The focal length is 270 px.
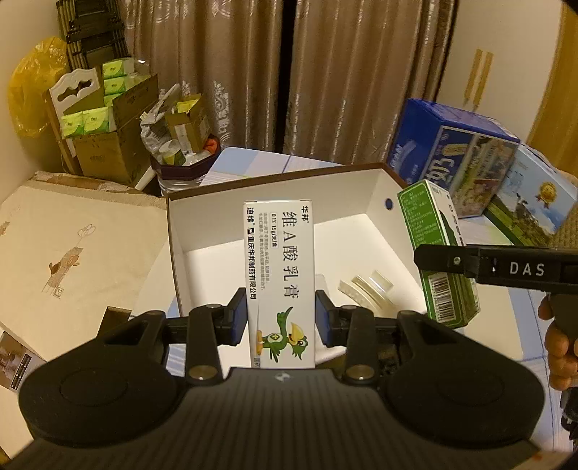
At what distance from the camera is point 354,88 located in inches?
48.45

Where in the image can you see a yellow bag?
[28, 86]

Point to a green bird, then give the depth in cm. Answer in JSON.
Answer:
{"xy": [277, 345], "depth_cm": 13.0}

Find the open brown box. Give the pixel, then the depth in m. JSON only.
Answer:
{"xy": [274, 177], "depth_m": 0.362}

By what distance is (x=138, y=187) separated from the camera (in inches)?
39.63

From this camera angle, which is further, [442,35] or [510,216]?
[442,35]

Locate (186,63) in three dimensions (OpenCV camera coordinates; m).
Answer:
(-0.559, -0.958, 1.273)

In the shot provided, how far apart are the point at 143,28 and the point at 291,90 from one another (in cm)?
104.2

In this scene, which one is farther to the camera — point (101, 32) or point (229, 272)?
point (101, 32)

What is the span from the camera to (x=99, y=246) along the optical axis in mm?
721

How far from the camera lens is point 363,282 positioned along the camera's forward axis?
1.179ft

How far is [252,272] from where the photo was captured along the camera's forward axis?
0.137 m

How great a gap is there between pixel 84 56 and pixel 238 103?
100.6 cm

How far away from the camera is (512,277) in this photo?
99 mm

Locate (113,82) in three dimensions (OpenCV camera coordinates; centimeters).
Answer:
(-79.5, -69.0, 94.1)

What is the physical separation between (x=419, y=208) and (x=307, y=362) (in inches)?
5.46

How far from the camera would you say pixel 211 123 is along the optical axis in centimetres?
158.0

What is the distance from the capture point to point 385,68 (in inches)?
44.32

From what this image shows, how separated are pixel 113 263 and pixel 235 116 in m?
1.173

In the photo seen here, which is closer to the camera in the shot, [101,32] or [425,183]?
[425,183]
